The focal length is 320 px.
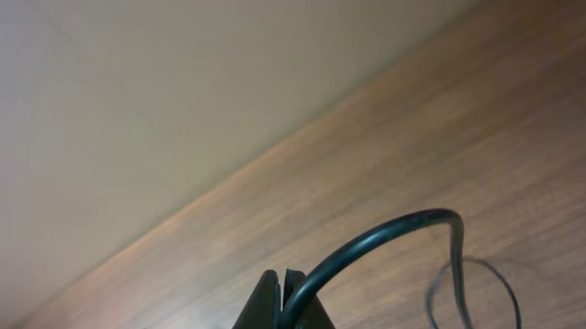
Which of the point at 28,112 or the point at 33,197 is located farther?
the point at 33,197

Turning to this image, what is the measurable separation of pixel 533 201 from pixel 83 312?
0.868 m

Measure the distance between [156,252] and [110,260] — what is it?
0.548 feet

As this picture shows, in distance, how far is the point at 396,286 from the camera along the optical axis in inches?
15.93

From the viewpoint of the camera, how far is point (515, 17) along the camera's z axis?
21.41 inches

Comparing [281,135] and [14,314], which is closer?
[281,135]

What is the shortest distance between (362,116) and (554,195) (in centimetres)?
31.0

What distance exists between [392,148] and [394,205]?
10.3cm

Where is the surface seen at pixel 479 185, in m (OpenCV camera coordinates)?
(0.244, 0.027, 0.422)

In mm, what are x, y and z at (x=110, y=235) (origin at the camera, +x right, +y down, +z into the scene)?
(-427, 166, 731)

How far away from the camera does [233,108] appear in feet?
2.010

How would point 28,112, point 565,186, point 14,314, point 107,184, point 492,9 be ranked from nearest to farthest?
1. point 565,186
2. point 28,112
3. point 492,9
4. point 107,184
5. point 14,314

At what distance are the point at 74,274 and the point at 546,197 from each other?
37.56 inches

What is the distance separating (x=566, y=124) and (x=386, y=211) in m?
0.247

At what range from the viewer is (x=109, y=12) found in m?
0.447

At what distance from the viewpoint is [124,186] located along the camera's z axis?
0.655 metres

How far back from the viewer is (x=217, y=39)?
0.520 metres

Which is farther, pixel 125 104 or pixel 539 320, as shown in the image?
pixel 125 104

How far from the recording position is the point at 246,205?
62.2 cm

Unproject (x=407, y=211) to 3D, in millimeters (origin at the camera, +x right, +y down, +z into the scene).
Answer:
(160, 67, 451)

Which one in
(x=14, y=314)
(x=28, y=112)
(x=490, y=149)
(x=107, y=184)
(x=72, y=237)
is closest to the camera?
(x=490, y=149)

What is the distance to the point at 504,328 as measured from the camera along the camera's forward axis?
33.0 cm

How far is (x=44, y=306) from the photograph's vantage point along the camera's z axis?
2.596ft
